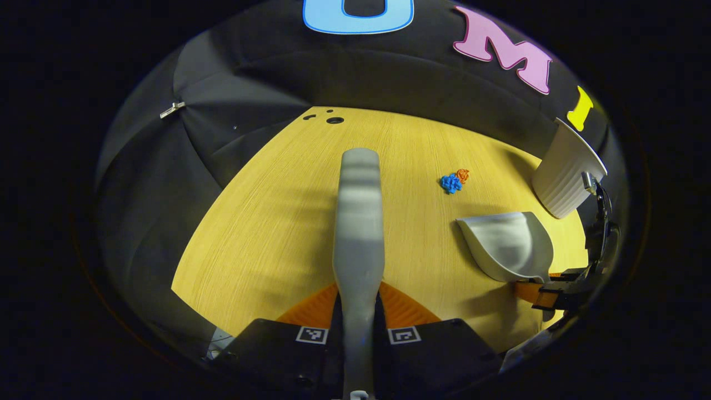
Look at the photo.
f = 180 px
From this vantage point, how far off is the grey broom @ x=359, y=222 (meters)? The depth is 0.125 meters.
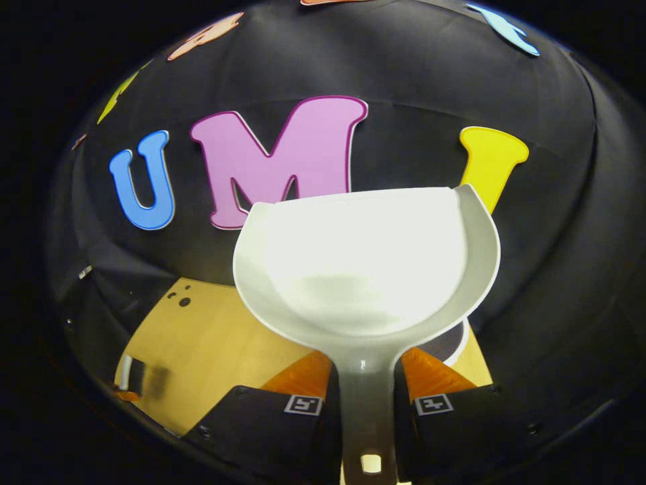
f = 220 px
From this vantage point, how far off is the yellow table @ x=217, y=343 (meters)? The depth is 0.493 meters.
